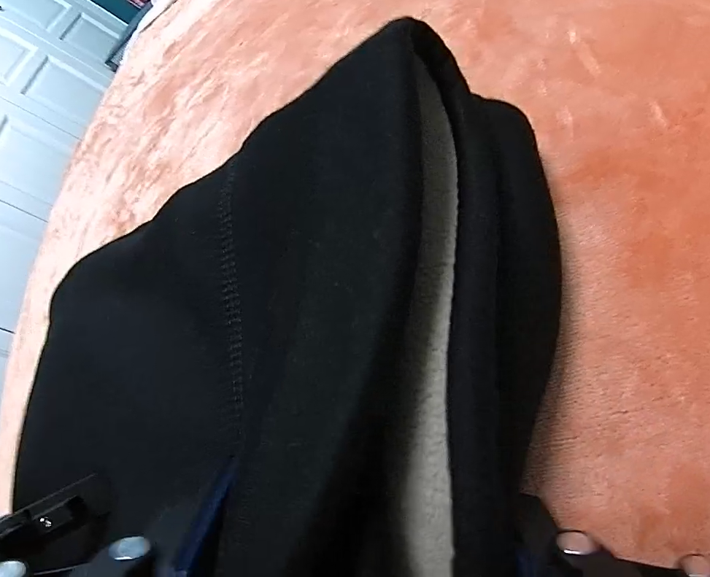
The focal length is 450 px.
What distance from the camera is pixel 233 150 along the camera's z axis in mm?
307

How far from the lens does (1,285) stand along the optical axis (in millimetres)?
1196

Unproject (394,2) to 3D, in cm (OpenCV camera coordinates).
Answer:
(2.8, -20.6, 27.7)

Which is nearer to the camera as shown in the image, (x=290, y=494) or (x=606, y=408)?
(x=290, y=494)

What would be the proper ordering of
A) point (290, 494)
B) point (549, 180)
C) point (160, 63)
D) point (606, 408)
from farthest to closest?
point (160, 63), point (549, 180), point (606, 408), point (290, 494)

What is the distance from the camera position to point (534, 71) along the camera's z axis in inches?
7.01

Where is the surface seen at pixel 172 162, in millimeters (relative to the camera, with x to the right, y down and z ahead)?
(-162, -117, 376)

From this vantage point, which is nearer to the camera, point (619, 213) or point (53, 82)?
point (619, 213)

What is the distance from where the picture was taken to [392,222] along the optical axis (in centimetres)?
9.4

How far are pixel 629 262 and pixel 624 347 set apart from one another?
0.03 meters

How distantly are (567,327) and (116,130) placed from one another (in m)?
0.70

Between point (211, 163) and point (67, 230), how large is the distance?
1.269ft

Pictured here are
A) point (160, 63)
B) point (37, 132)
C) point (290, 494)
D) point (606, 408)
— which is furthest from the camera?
point (37, 132)

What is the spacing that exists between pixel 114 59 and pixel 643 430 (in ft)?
8.17

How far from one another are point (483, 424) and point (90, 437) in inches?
8.02

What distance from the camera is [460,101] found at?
122 mm

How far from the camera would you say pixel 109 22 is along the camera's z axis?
1.95m

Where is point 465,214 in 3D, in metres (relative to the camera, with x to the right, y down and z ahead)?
(0.027, -0.019, 0.110)

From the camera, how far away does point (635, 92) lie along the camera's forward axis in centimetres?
14.4

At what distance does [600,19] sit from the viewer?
169mm

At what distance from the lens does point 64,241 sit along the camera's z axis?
54.1 cm

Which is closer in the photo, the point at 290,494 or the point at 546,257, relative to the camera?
the point at 290,494

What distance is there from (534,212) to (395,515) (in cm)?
9.2
